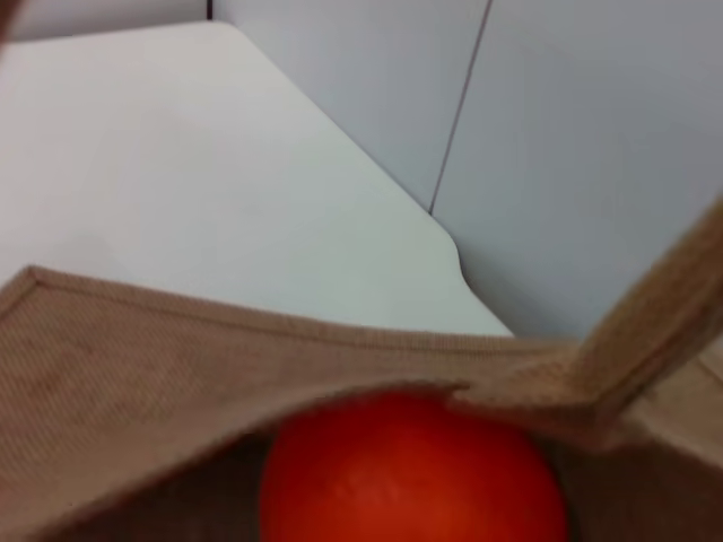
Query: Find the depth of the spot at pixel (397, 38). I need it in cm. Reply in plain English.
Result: The spot at pixel (397, 38) lies at roughly 50.3 centimetres from the camera.
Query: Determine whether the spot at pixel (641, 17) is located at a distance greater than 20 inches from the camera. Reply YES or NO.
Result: NO.
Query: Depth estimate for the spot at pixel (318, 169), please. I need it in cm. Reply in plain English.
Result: The distance from the camera to the spot at pixel (318, 169) is 54.4 centimetres.
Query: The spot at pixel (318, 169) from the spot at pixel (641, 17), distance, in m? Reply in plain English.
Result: Straight-line distance, the spot at pixel (318, 169) to the spot at pixel (641, 17): 0.272 metres.
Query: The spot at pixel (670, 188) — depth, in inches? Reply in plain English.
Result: The distance from the camera to the spot at pixel (670, 188) is 14.1 inches.
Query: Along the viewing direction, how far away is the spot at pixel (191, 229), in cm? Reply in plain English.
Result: The spot at pixel (191, 229) appears at a camera distance of 46.5 centimetres.
